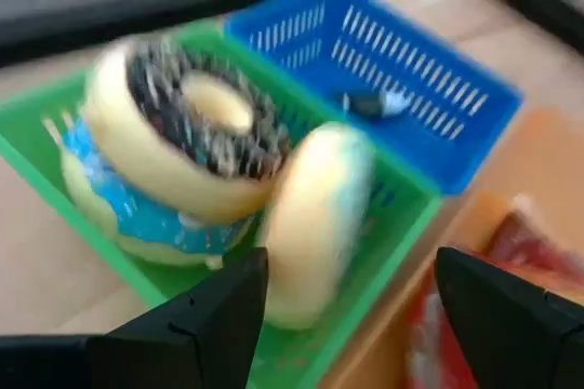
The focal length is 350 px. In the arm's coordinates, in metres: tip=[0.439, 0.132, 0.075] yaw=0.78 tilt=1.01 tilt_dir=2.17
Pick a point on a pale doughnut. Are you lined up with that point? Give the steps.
Pale doughnut: pixel (312, 222)
Going straight down, the gripper lands at: (348, 263)
Offset right in the picture ≈ -0.015 m
Offset up in the picture ≈ 0.008 m
Picture right, in the arm's axes = (cos(yaw), sin(yaw)) = (cos(0.78), sin(0.78)) = (0.711, 0.703)
Picture up, in the arm's axes = (-sin(yaw), cos(yaw)) = (-0.703, 0.711)
Move = offset right · picture right + offset up · picture up = -0.015 · (0.711, 0.703) + 0.008 · (-0.703, 0.711) = (-0.016, -0.005) m
Goal = tip + move = (0.439, 0.132) + (-0.016, -0.005) = (0.423, 0.127) m
Distance to move = √((-0.016)² + (-0.005)²) = 0.017 m
Lined up (within 0.02 m)? 0.017 < 0.02, so yes
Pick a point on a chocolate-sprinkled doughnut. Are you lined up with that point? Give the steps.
Chocolate-sprinkled doughnut: pixel (193, 124)
Going straight down, the gripper lands at: (348, 263)
Offset right in the picture ≈ -0.055 m
Offset up in the picture ≈ 0.039 m
Picture right, in the arm's axes = (cos(yaw), sin(yaw)) = (cos(0.78), sin(0.78)) = (0.711, 0.703)
Picture up, in the arm's axes = (-sin(yaw), cos(yaw)) = (-0.703, 0.711)
Move = offset right · picture right + offset up · picture up = -0.055 · (0.711, 0.703) + 0.039 · (-0.703, 0.711) = (-0.067, -0.011) m
Goal = tip + move = (0.439, 0.132) + (-0.067, -0.011) = (0.372, 0.121) m
Distance to move = √((-0.067)² + (-0.011)²) = 0.068 m
Lined up (within 0.02 m)? 0.068 ≥ 0.02, so no
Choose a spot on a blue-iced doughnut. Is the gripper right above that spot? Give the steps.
Blue-iced doughnut: pixel (133, 211)
Going straight down, the gripper lands at: (348, 263)
Offset right in the picture ≈ -0.072 m
Offset up in the picture ≈ 0.019 m
Picture right, in the arm's axes = (cos(yaw), sin(yaw)) = (cos(0.78), sin(0.78)) = (0.711, 0.703)
Picture up, in the arm's axes = (-sin(yaw), cos(yaw)) = (-0.703, 0.711)
Move = offset right · picture right + offset up · picture up = -0.072 · (0.711, 0.703) + 0.019 · (-0.703, 0.711) = (-0.065, -0.037) m
Goal = tip + move = (0.439, 0.132) + (-0.065, -0.037) = (0.374, 0.095) m
Distance to move = √((-0.065)² + (-0.037)²) = 0.075 m
Lined up (within 0.02 m)? 0.075 ≥ 0.02, so no
